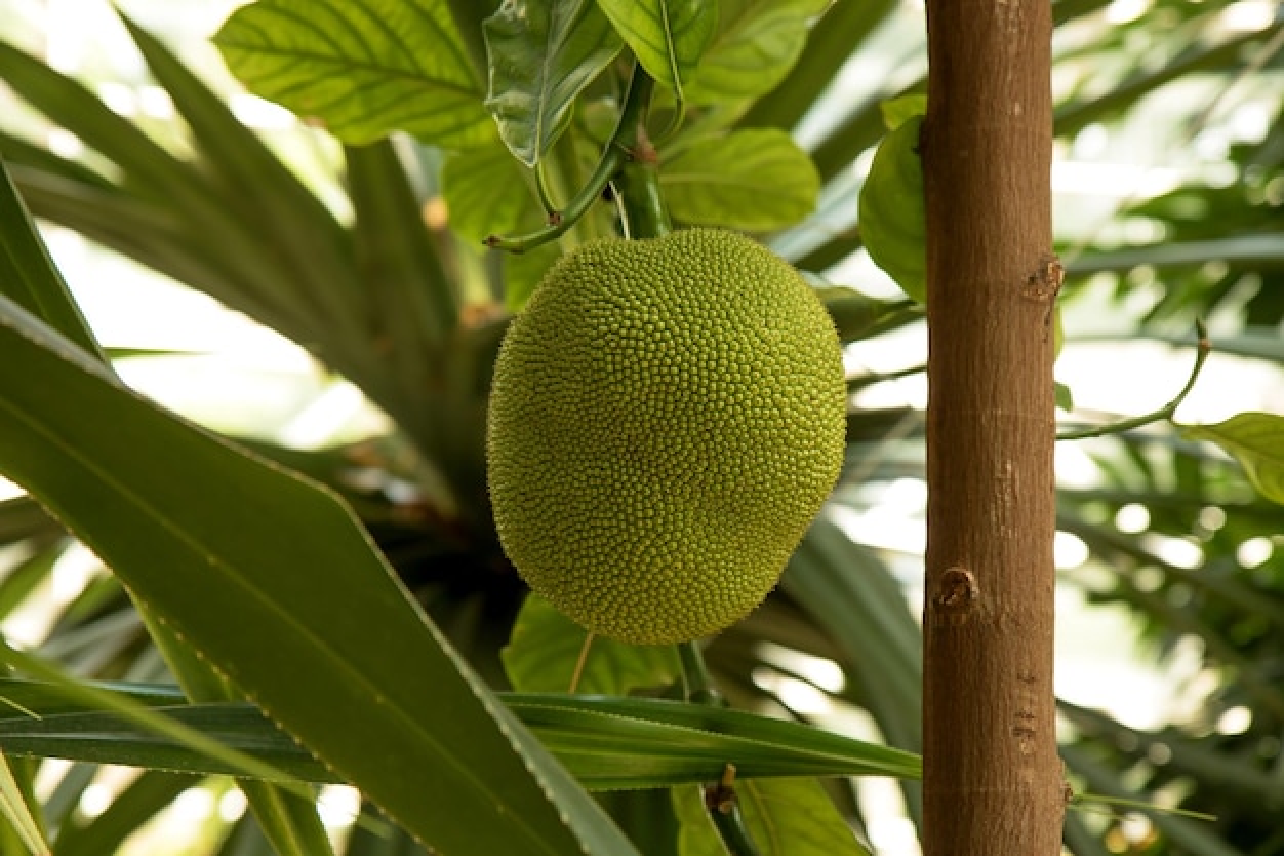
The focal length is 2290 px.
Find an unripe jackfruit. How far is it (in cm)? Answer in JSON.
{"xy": [663, 434], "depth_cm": 135.7}
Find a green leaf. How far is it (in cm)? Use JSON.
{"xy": [690, 744], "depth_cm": 132.0}
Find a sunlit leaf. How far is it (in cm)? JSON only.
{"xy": [897, 210], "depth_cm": 148.7}
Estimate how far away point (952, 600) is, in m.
1.276
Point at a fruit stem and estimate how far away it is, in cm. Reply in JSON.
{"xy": [599, 173], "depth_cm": 140.0}
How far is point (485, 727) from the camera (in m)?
0.979
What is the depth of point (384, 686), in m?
0.986
